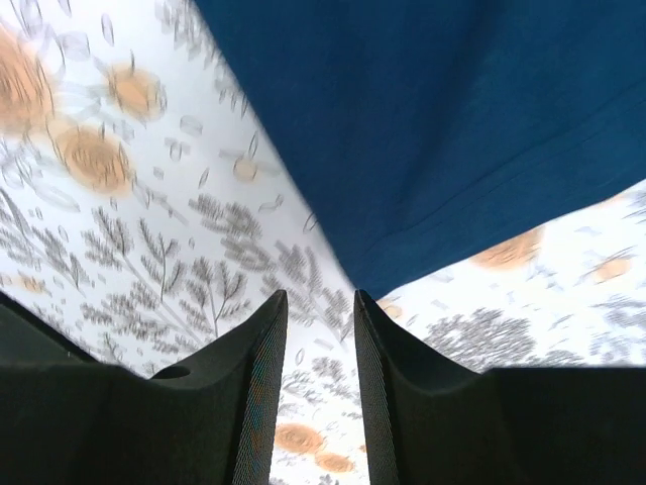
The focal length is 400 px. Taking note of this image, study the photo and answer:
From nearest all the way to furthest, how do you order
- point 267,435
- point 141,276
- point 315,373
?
point 267,435
point 141,276
point 315,373

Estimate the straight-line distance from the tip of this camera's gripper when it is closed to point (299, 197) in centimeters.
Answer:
4.3

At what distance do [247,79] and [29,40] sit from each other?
3.06 inches

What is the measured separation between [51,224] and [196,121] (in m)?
0.096

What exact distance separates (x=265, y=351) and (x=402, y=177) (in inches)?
3.55

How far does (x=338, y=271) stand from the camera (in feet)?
0.604

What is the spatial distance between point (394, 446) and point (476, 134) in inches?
4.47

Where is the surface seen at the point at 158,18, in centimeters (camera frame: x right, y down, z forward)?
(-5.4, -7.5, 12.9)

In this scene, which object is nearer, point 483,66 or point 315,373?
point 483,66

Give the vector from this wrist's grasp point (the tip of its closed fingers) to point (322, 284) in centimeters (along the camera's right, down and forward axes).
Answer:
(0.1, -0.1, 4.1)

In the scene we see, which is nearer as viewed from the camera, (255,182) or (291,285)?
(255,182)

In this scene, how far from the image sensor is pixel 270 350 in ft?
0.326

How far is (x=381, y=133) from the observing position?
143 millimetres

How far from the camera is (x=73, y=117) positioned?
0.153 meters

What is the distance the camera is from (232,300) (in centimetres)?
20.3

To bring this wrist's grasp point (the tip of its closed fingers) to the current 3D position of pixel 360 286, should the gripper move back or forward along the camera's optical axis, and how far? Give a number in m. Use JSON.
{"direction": "forward", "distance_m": 0.038}

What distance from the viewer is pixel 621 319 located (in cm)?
18.4

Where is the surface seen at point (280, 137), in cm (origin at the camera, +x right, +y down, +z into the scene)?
(-1.6, -4.1, 14.8)

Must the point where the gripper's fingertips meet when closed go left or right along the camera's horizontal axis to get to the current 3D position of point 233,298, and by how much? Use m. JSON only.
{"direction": "left", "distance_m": 0.044}

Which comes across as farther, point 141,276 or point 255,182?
point 141,276

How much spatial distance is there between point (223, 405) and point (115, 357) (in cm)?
22.5

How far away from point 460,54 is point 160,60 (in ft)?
0.331

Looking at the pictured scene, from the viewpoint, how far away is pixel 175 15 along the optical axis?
12.8 centimetres

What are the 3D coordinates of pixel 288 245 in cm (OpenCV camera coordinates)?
(-1.6, -0.1, 17.9)

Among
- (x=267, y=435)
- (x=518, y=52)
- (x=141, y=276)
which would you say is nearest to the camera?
(x=267, y=435)

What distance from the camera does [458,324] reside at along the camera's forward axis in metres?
0.196

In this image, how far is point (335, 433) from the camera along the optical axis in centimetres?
27.0
